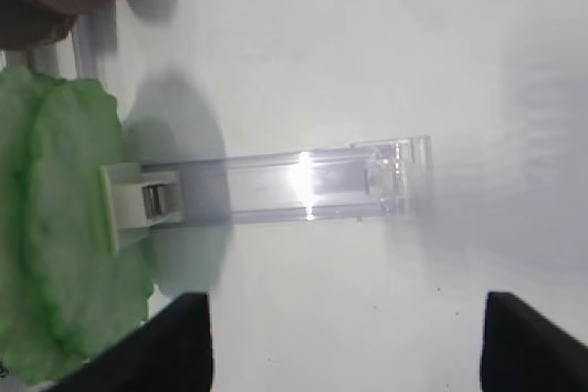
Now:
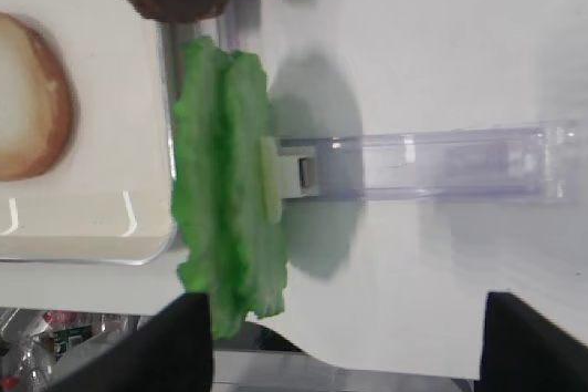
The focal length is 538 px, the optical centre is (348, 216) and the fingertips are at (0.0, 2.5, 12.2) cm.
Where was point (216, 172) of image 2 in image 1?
[14, 210]
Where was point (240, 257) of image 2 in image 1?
[46, 299]
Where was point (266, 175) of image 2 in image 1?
[106, 205]
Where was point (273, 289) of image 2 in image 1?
[121, 326]
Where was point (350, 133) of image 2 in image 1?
[212, 156]
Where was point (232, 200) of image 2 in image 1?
[32, 240]
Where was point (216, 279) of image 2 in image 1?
[17, 323]
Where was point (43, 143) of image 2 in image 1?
out of view
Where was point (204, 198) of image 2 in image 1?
[0, 240]
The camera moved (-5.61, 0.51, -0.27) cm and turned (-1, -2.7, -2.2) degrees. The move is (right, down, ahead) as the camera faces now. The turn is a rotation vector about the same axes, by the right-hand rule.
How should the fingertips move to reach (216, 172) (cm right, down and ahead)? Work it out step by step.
In image 1: (14, 210)
Lens distortion: small
With the camera's turn undone = (14, 210) rotated by (1, 2.7, 2.2) degrees = (49, 189)
Disparity in x = 49 - 216 = -167 px
Pixels from centre = 49 - 348 = -299 px
Depth = (focal length × move right - pixels from centre × move ahead) / disparity = (538 × (-5.61) - (-299) × (-0.27)) / (-167) = (-3018.18 - 80.73) / (-167) = -3098.91 / (-167) = 18.6 cm
Right of the camera = (x - centre x) × depth / focal length = (216 - 348) × 18.6 / 538 = -4.6 cm
Down from the camera = (y - centre y) × depth / focal length = (172 - 216) × 18.6 / 538 = -1.5 cm
Offset = (right, down, depth) - fingertips = (-4.6, -1.5, 18.6) - (0.0, 2.5, 12.2) = (-4.6, -4.0, 6.4) cm
Would closing now pinch that exact spot? no
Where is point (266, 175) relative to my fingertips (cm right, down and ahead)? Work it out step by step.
In image 1: (106, 205)
Lens distortion: small
With the camera's turn undone = (106, 205) rotated by (1, 2.7, 2.2) degrees = (136, 187)
Disparity in x = 136 - 266 = -130 px
Pixels from centre = 136 - 348 = -212 px
Depth = (focal length × move right - pixels from centre × move ahead) / disparity = (538 × (-5.61) - (-212) × (-0.27)) / (-130) = (-3018.18 - 57.24) / (-130) = -3075.42 / (-130) = 23.7 cm
Right of the camera = (x - centre x) × depth / focal length = (266 - 348) × 23.7 / 538 = -3.6 cm
Down from the camera = (y - centre y) × depth / focal length = (175 - 216) × 23.7 / 538 = -1.8 cm
Offset = (right, down, depth) - fingertips = (-3.6, -1.8, 23.7) - (0.0, 2.5, 12.2) = (-3.6, -4.3, 11.5) cm
Would closing now pinch that exact spot? no
